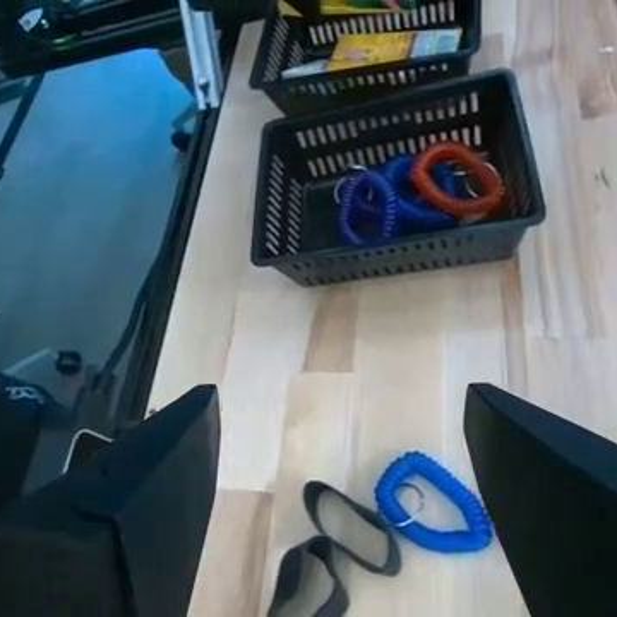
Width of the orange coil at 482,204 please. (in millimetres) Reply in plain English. The orange coil at 482,204 is roughly 56 millimetres across.
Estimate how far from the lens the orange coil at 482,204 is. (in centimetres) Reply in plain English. The camera sees the orange coil at 482,204 at a depth of 33.1 centimetres.
